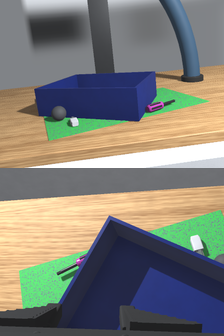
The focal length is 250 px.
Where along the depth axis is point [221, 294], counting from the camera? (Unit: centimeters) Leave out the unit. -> 45.6
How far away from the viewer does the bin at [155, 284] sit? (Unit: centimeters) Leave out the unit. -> 48.5
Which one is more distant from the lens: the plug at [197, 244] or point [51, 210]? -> point [51, 210]
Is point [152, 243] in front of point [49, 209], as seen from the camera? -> Yes
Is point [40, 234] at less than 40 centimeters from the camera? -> No
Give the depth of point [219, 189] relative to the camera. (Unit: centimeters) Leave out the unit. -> 52.2
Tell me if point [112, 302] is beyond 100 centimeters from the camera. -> No
